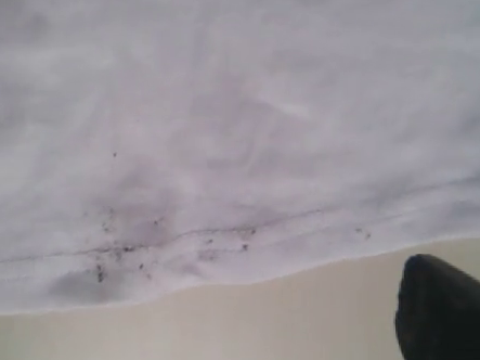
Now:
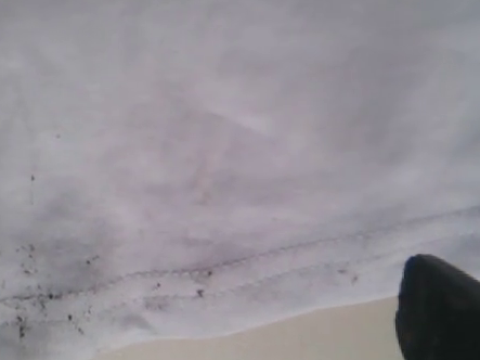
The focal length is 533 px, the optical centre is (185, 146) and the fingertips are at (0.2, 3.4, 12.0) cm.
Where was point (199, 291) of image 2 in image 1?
[244, 246]
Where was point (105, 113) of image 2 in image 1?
[175, 102]
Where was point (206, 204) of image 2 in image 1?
[252, 176]
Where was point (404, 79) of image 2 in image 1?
[416, 75]
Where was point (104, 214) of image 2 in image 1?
[170, 184]
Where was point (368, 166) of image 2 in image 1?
[383, 145]
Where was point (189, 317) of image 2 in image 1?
[234, 266]
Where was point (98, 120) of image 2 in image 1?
[168, 108]
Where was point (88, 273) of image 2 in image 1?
[155, 231]
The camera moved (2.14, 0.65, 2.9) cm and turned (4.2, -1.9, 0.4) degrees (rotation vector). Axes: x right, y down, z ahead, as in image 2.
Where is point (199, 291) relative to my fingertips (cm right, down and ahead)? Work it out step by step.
Same point in image 1: (244, 246)
Lens distortion: small
Without the rotation = (244, 246) rotated by (-4.2, 1.9, -0.4) degrees = (264, 287)
Parallax in x = 264 - 199 = 65 px
Pixels from centre = 264 - 185 = 79 px
Depth = (focal length * move right - pixels from centre * move ahead) / parallax = (533 * 2.14 - 79 * 2.9) / 65 = (1140.62 - 229.1) / 65 = 911.52 / 65 = 14.0 cm
Right of the camera = (x - centre x) * depth / focal length = (199 - 185) * 14.0 / 533 = 0.4 cm
Down from the camera = (y - centre y) * depth / focal length = (291 - 146) * 14.0 / 533 = 3.8 cm
Offset = (right, down, depth) - fingertips = (0.4, 3.8, 14.0) - (0.2, 3.4, 12.0) = (0.2, 0.4, 2.0) cm
Is that point where the fingertips would close? no
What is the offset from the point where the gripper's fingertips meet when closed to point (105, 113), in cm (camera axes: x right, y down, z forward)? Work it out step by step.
Same point in image 1: (175, 102)
Lens distortion: small
Without the rotation = (175, 102) rotated by (-4.2, 1.9, -0.4) degrees = (193, 141)
Parallax in x = 193 - 105 = 88 px
Pixels from centre = 193 - 185 = 8 px
Depth = (focal length * move right - pixels from centre * move ahead) / parallax = (533 * 2.14 - 8 * 2.9) / 88 = (1140.62 - 23.2) / 88 = 1117.42 / 88 = 12.7 cm
Right of the camera = (x - centre x) * depth / focal length = (105 - 185) * 12.7 / 533 = -1.9 cm
Down from the camera = (y - centre y) * depth / focal length = (113 - 146) * 12.7 / 533 = -0.8 cm
Offset = (right, down, depth) - fingertips = (-1.9, -0.8, 12.7) - (0.2, 3.4, 12.0) = (-2.1, -4.2, 0.7) cm
Is that point where the fingertips would close? no
